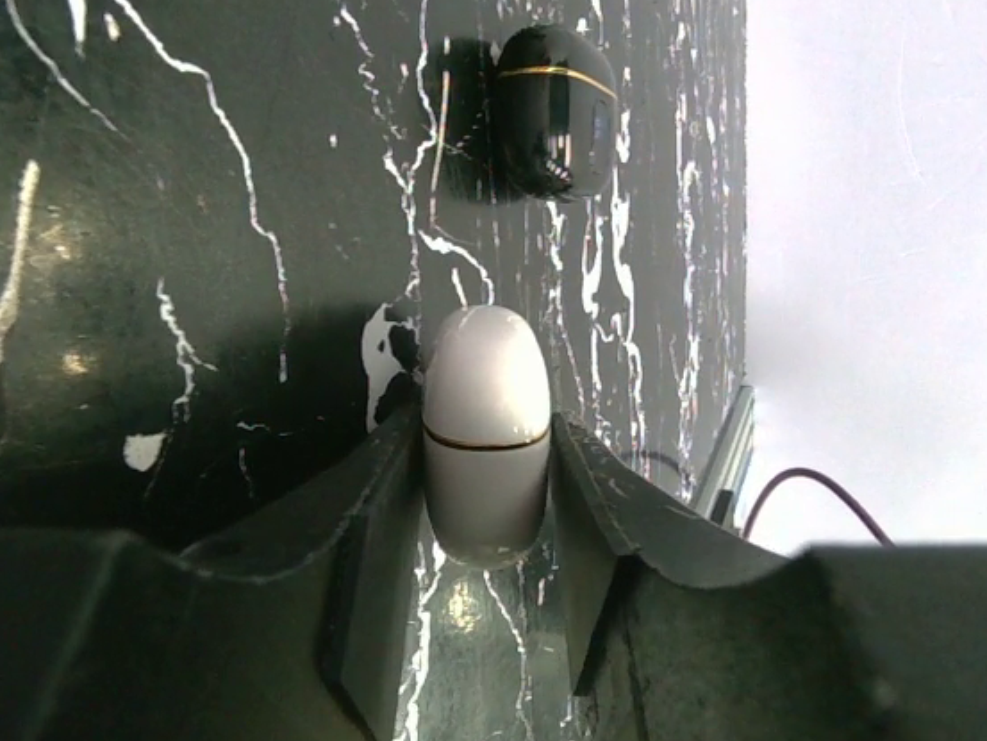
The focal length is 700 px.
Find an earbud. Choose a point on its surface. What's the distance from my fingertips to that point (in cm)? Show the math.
Where the fingertips would meet: at (482, 425), depth ≈ 14.9 cm
Earbud: at (486, 413), depth ≈ 11.7 cm
Ahead = object depth − fingertip depth = 11.7 − 14.9 = -3.2 cm
Right of the fingertips ≈ 0.1 cm
Down from the fingertips ≈ -0.6 cm
Total distance = √(ahead² + right² + down²) = √((-3.2)² + 0.1² + (-0.6)²) = 3.3 cm
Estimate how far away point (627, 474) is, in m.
0.10
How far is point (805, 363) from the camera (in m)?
0.72
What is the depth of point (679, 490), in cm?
42.2
